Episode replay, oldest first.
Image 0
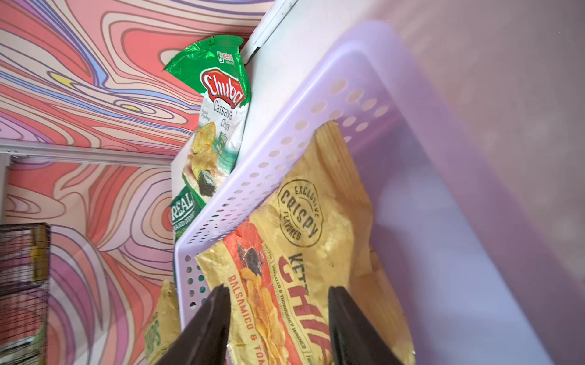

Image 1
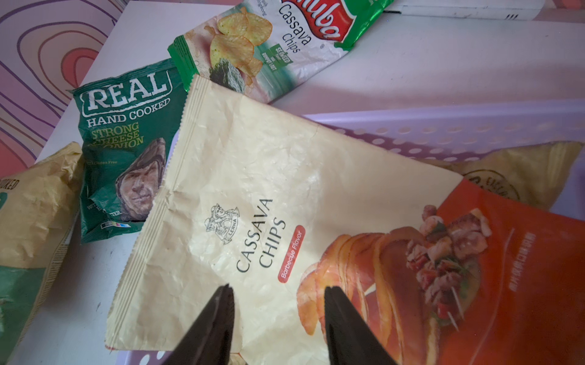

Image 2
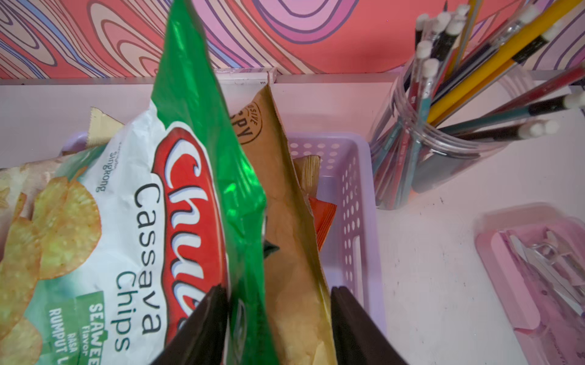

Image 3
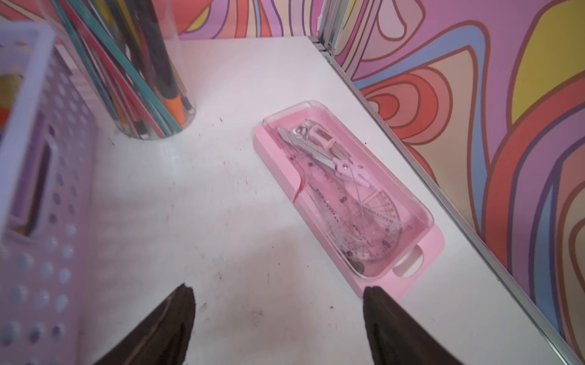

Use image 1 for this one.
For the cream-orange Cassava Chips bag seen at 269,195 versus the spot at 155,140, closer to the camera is the cream-orange Cassava Chips bag seen at 269,195.
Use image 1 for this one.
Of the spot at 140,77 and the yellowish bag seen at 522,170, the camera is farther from the spot at 140,77.
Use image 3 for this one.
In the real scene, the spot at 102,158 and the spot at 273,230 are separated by 0.176 m, point to point.
